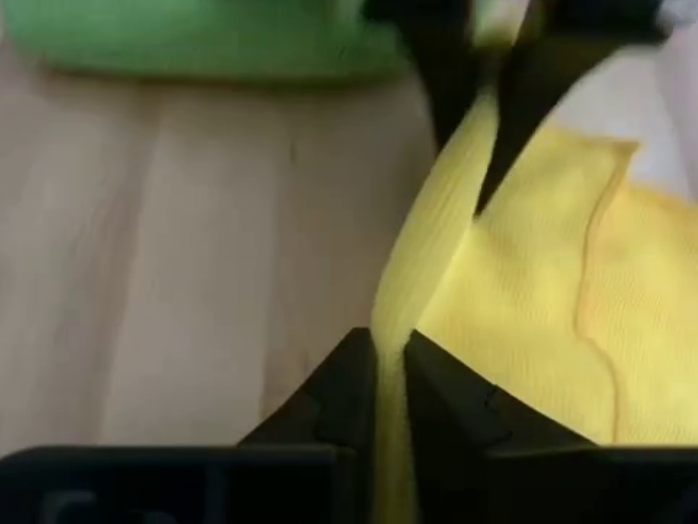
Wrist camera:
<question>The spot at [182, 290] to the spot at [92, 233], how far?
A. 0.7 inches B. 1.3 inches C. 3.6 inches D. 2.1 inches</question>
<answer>B.</answer>
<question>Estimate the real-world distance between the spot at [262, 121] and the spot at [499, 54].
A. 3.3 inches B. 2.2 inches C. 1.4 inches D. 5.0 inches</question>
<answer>A.</answer>
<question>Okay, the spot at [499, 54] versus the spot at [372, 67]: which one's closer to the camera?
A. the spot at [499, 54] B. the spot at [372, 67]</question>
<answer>A.</answer>
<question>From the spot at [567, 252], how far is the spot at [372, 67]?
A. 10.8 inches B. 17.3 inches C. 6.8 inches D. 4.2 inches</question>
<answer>D.</answer>
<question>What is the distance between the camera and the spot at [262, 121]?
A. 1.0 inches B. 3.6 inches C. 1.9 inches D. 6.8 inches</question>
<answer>D.</answer>
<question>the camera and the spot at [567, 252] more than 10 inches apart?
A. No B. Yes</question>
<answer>A.</answer>
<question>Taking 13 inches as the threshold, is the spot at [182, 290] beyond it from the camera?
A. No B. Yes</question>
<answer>A.</answer>
